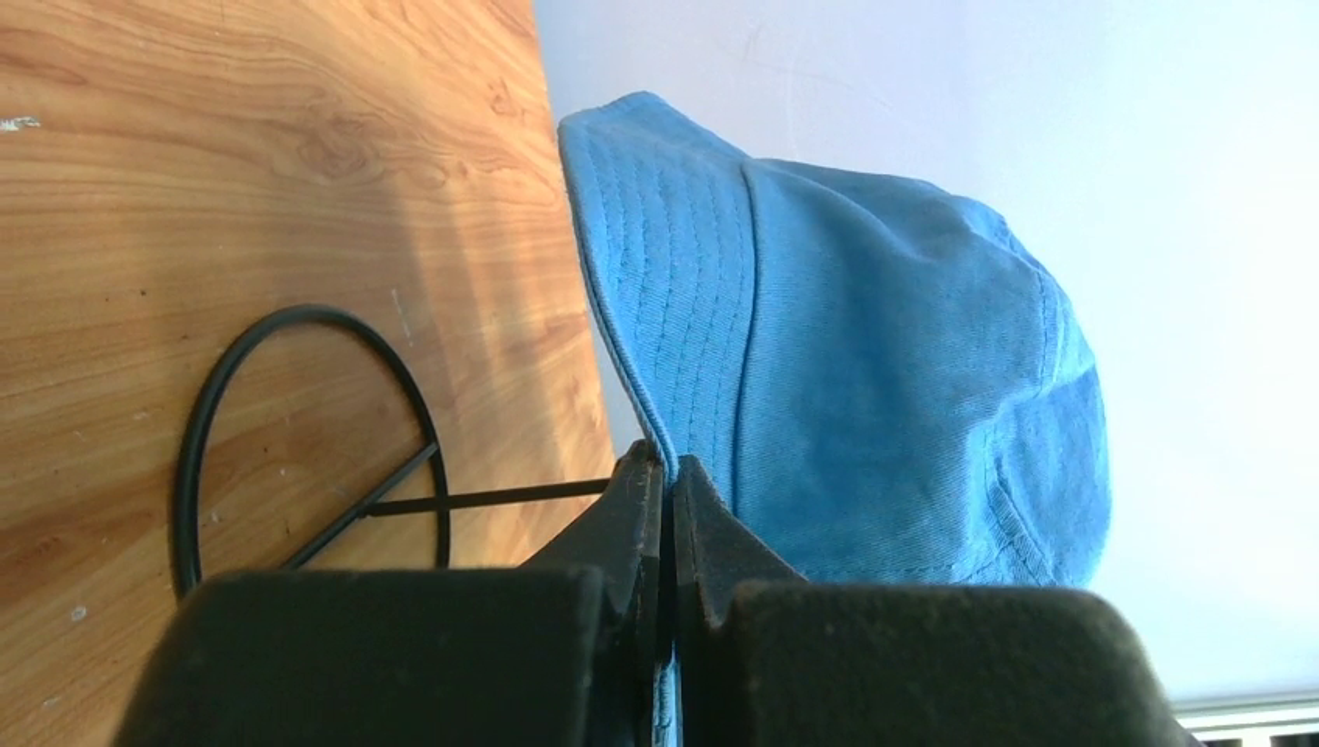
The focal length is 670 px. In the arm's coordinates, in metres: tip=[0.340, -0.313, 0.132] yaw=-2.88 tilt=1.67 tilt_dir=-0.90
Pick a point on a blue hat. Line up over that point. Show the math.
Blue hat: at (850, 349)
Spot straight below the gripper: (188, 550)
Error right in the picture ≈ -0.008 m (measured in the arm's xy plane; from this camera angle, the point appears right of the landing spot)
Error up in the picture ≈ 0.023 m
Picture right, in the arm's axes = (cos(yaw), sin(yaw)) = (cos(-2.88), sin(-2.88)) = (-0.966, -0.259)
Picture up, in the arm's axes = (-sin(yaw), cos(yaw)) = (0.259, -0.966)
Move = error right × picture right + error up × picture up = -0.008 × (-0.966, -0.259) + 0.023 × (0.259, -0.966) = (0.014, -0.020) m
Target = tip + move = (0.340, -0.313) + (0.014, -0.020) = (0.354, -0.333) m
Length of the move = √(0.014² + (-0.020)²) = 0.024 m
Lined up already (within 0.02 m)? 0.024 ≥ 0.02, so no
